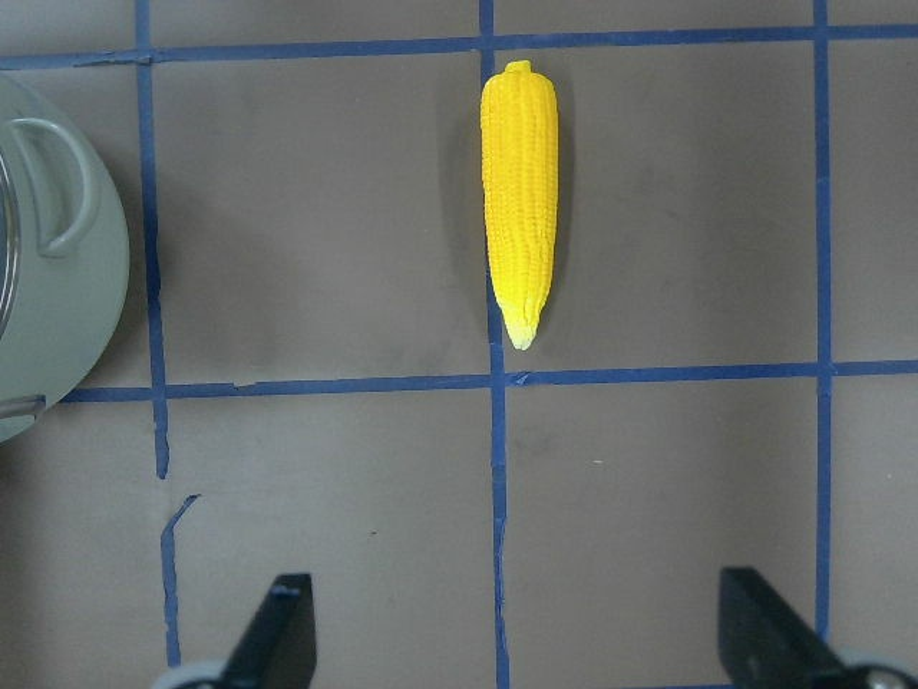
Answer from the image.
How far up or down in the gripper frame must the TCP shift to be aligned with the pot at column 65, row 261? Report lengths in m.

For the arm to point straight at the pot at column 65, row 261, its up/down shift in the gripper's own frame is 0.083 m up.

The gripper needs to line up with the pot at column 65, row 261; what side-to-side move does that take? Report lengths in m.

0.239 m to the left to line up with the pot at column 65, row 261.

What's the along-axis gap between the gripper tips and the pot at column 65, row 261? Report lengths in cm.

Approximately 22.3 cm.

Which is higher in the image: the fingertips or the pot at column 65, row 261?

The pot at column 65, row 261 is higher in the image.

